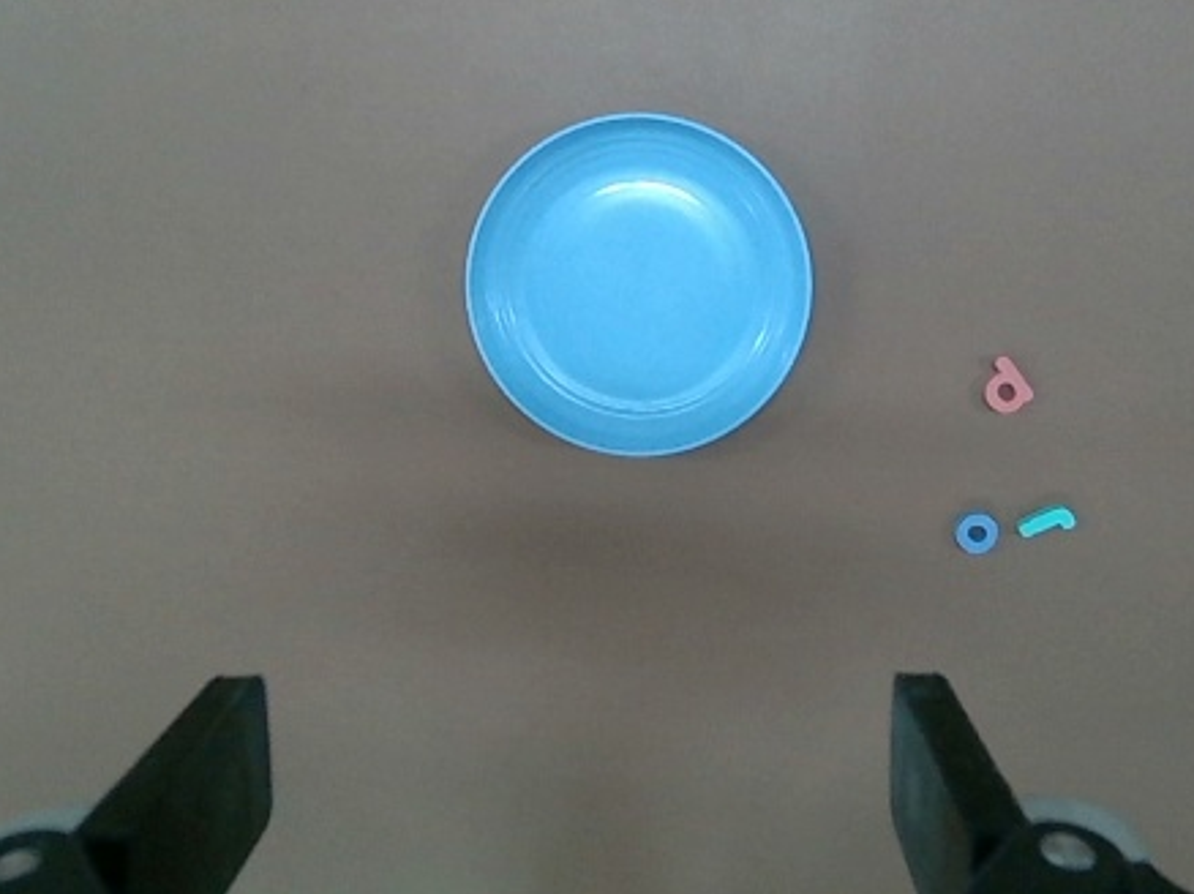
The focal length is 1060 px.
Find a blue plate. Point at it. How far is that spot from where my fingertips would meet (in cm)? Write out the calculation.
Where the fingertips would meet: at (582, 697), depth ~ 16.4 cm
Blue plate: at (636, 265), depth ~ 62.5 cm
Forward = object depth - fingertip depth = 62.5 - 16.4 = 46.1 cm
Right of the fingertips ~ 0.3 cm
Down from the fingertips ~ -8.1 cm
Total distance = sqrt(forward**2 + right**2 + down**2) = sqrt(46.1**2 + 0.3**2 + (-8.1)**2) = 46.8 cm
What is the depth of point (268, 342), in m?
0.645
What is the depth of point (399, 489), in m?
0.653
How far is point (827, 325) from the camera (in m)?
0.630
